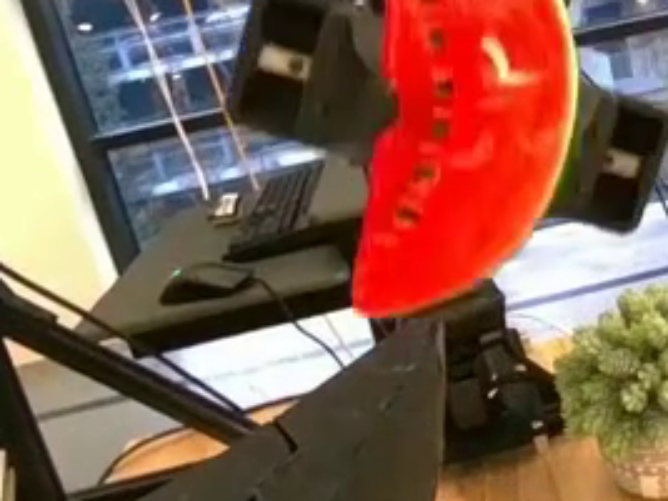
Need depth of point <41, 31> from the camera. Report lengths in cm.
about 373.9 centimetres
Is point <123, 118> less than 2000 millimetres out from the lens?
no
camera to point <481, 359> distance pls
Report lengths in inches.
about 27.1 inches
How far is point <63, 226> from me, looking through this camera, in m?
about 3.817 metres
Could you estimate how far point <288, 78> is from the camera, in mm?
about 348 millimetres
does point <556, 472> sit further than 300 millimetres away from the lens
yes
